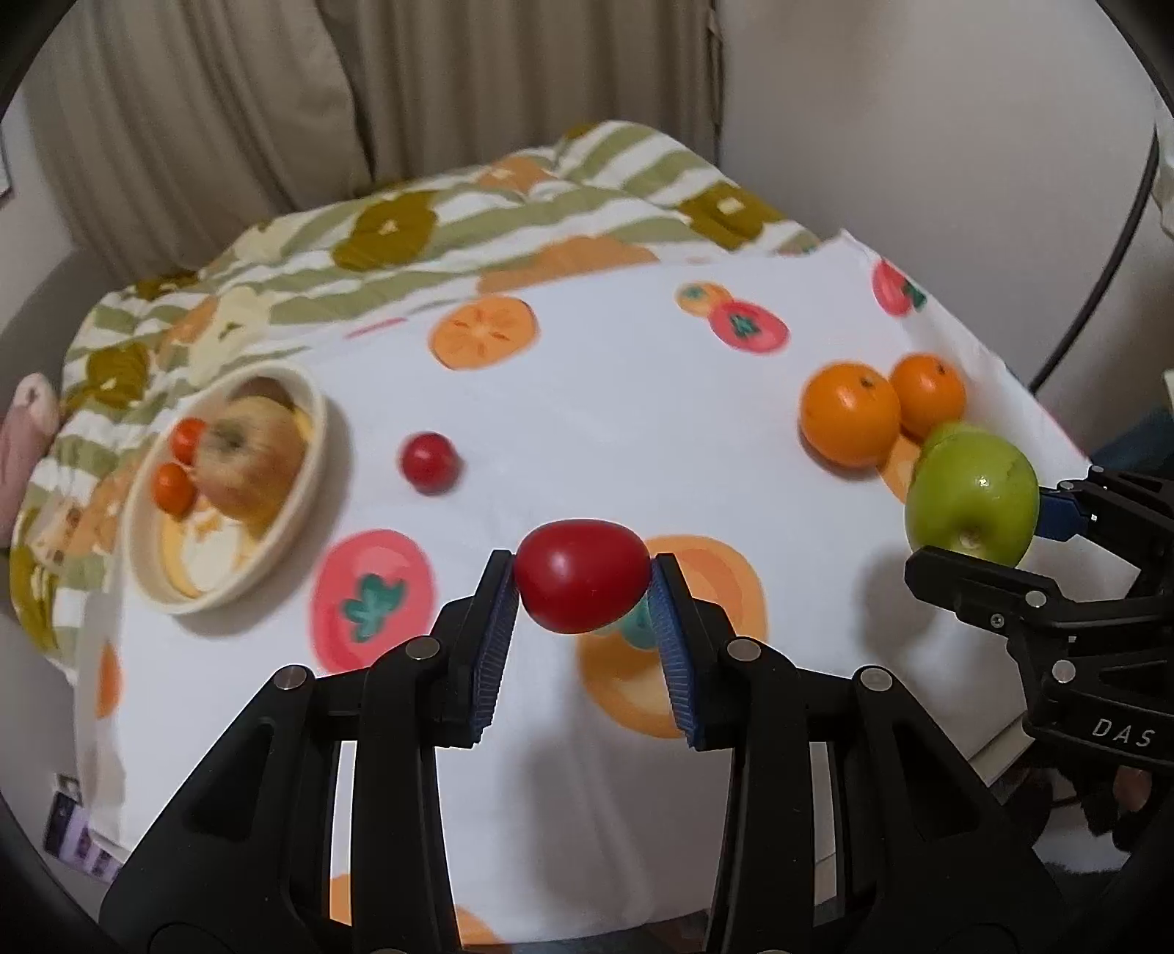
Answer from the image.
To make 'the red cherry tomato seen at (580, 574) is ___ the camera than the small orange fruit seen at (850, 412)' true, which would you put in the blank, farther from or closer to?
Closer to.
Which would a lidar pulse from the camera bounce back from sooner: the red cherry tomato seen at (580, 574) or the small orange fruit seen at (850, 412)?
The red cherry tomato.
Reading this image like a line of English text, which would you reach first, the small orange fruit seen at (850, 412) or the red cherry tomato seen at (580, 574)?
The red cherry tomato.
Told to pick the object farther right in the photo, which should the robot choose: the red cherry tomato seen at (580, 574) or the small orange fruit seen at (850, 412)?
The small orange fruit.
